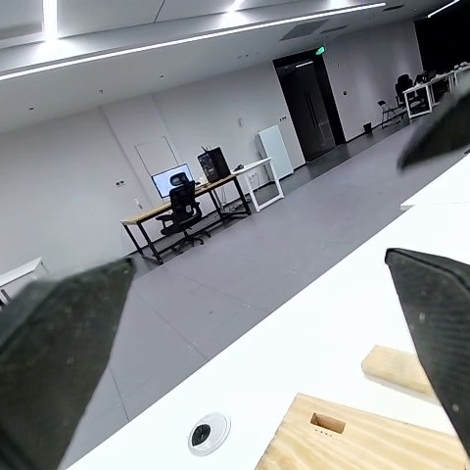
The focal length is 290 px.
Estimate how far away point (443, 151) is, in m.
0.141
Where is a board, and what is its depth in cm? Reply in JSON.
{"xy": [399, 367], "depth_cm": 33.3}
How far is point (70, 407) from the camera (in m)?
0.064
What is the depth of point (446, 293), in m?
0.067
